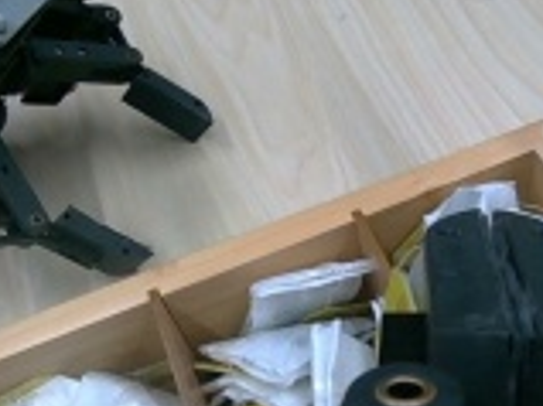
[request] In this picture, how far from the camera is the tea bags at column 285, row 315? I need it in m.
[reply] 0.249 meters
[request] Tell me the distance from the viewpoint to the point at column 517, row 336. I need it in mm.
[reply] 80 millimeters
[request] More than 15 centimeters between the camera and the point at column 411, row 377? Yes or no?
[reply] No
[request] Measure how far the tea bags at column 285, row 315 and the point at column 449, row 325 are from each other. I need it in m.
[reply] 0.171 meters
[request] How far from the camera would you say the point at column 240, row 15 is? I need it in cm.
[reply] 44.5 centimeters
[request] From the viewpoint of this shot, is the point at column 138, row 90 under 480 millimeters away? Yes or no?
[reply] Yes
